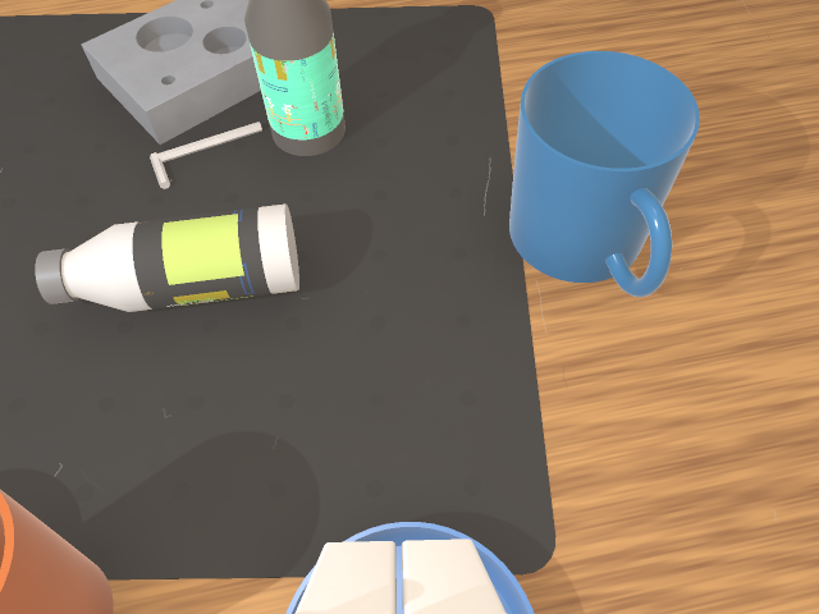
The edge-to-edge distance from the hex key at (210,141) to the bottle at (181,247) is 6.0 centimetres.
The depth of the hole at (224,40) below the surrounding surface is 1.7 centimetres.
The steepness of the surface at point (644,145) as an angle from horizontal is 88 degrees.
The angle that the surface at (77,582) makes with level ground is 87 degrees.
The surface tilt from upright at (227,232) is 82 degrees.
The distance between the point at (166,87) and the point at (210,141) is 4.5 centimetres.
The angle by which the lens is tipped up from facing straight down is 33 degrees.
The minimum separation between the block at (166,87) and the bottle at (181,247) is 10.0 centimetres.
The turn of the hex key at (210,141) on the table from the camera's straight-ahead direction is 67 degrees.
